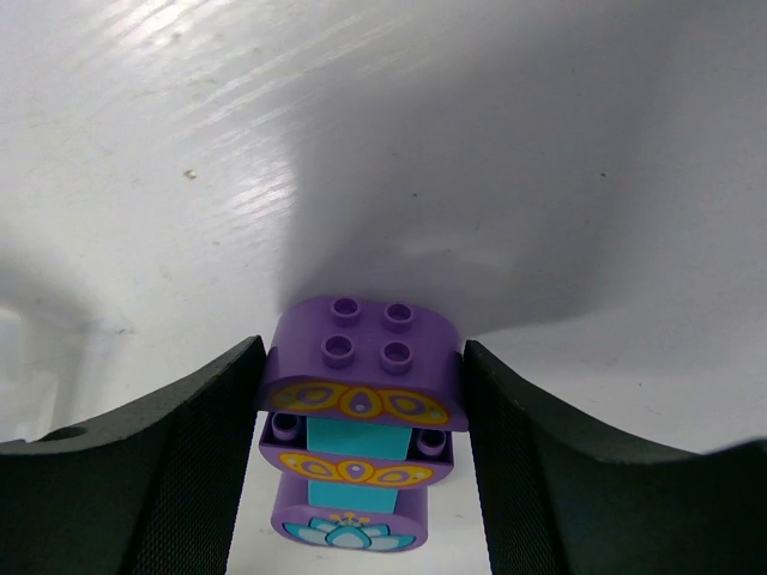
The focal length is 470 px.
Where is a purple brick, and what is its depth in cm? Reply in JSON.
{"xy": [350, 358], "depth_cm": 12.4}
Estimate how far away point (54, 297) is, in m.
0.168
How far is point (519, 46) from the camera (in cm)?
10.0
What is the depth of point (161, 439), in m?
0.079
